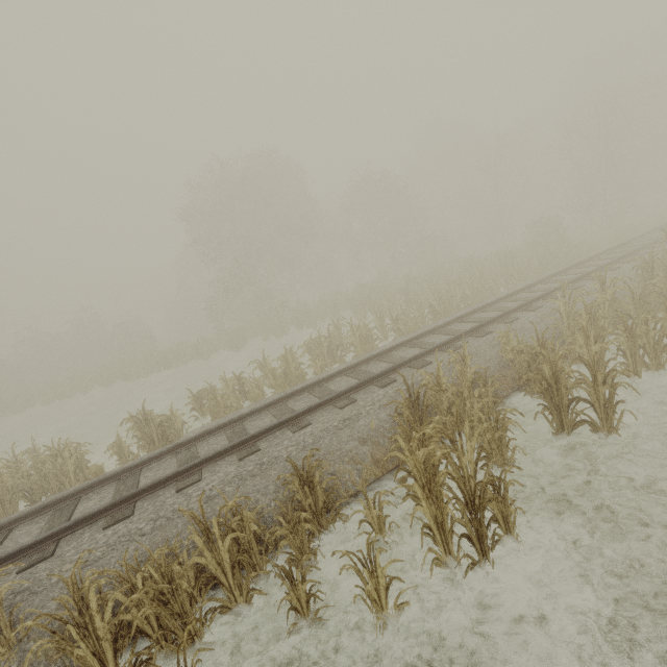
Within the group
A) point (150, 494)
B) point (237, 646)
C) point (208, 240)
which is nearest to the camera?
point (237, 646)

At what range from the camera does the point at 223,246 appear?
26250 mm

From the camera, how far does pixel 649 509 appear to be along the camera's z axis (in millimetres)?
4418

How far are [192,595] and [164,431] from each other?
6835mm

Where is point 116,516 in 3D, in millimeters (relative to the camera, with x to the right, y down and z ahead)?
(-3940, 3316, 6047)

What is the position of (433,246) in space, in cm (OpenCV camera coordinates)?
(879, -768, 2944)

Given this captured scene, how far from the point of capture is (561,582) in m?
3.92

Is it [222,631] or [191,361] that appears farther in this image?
[191,361]

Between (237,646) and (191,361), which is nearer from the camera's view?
(237,646)

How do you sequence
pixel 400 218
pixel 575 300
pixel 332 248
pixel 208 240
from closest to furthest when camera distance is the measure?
pixel 575 300 → pixel 208 240 → pixel 400 218 → pixel 332 248

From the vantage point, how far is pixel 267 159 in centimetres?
3102

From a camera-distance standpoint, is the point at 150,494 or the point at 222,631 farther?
the point at 150,494

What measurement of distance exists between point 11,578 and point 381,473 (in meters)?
6.17

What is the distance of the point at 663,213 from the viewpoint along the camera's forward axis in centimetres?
2416

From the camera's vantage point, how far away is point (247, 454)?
686cm

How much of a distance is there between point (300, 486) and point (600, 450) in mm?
5062

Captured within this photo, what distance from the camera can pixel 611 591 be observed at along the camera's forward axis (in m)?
3.67

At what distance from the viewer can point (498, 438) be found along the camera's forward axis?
549 cm

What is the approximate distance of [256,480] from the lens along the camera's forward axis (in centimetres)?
620

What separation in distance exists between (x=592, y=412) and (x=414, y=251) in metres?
26.2

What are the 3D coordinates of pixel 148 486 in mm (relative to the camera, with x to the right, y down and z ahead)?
(-3590, 2963, 6473)
